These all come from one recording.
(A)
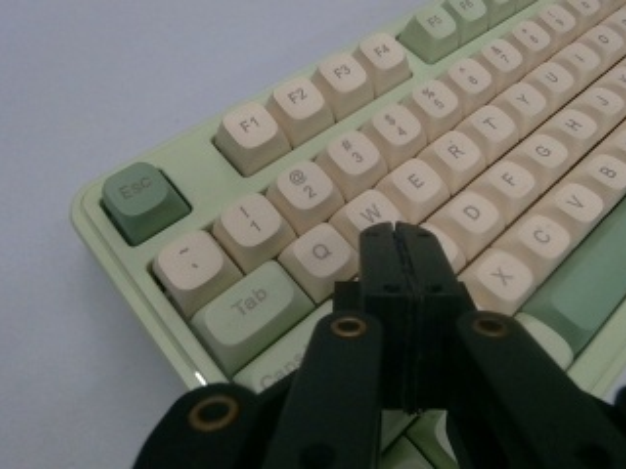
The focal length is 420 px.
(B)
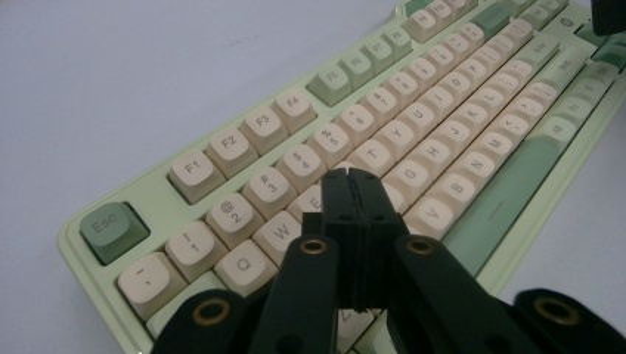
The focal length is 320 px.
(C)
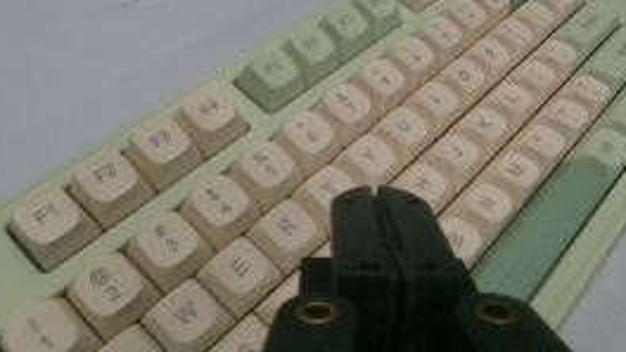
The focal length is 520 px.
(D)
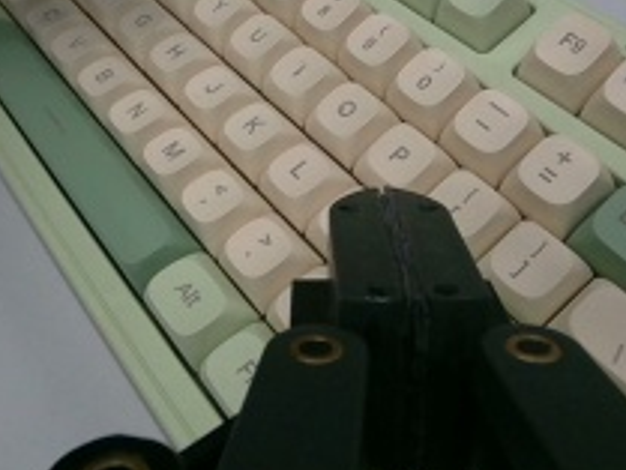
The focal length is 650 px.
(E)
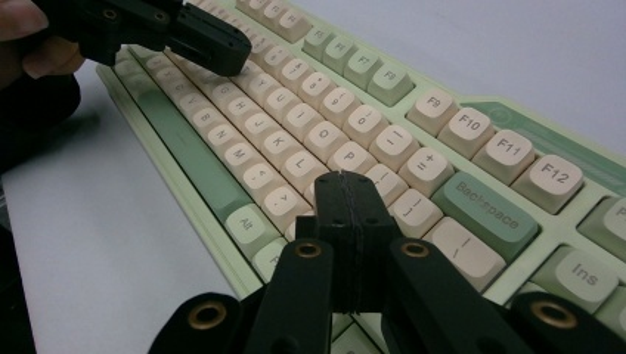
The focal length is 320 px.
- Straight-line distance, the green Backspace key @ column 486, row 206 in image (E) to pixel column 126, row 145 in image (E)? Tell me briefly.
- Estimated: 22.4 cm.
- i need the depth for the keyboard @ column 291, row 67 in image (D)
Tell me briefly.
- About 16.3 cm.
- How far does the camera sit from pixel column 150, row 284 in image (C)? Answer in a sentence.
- The camera is 13.4 cm from pixel column 150, row 284 in image (C).
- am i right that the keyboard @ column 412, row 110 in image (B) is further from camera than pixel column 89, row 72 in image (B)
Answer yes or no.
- no
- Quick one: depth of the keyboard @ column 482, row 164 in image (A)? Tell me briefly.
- Somewhere near 13.4 cm.
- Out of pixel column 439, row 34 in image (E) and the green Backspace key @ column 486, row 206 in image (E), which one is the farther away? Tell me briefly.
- Farther: pixel column 439, row 34 in image (E)
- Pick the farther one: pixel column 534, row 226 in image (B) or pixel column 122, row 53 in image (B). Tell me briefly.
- Pixel column 122, row 53 in image (B), by depth.
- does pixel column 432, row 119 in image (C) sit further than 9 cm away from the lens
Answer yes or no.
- yes
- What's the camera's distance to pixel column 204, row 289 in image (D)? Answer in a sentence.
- That's 14.0 cm.
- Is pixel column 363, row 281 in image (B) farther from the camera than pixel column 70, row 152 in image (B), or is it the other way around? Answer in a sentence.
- Pixel column 70, row 152 in image (B) is the farther one.
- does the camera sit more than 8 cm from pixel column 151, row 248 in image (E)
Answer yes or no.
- yes
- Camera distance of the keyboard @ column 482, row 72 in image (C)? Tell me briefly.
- Estimated at 20.1 cm.
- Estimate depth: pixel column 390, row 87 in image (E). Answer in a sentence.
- Its depth is about 15.8 cm.
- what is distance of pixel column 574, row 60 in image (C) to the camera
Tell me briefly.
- 20.7 cm from the camera.
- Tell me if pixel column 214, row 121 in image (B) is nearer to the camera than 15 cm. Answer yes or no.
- no
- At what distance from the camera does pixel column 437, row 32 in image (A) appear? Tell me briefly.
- Maybe 15.4 cm.
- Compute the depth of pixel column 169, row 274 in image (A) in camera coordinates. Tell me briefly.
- Maybe 10.9 cm.
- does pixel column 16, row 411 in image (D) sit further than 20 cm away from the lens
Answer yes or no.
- no
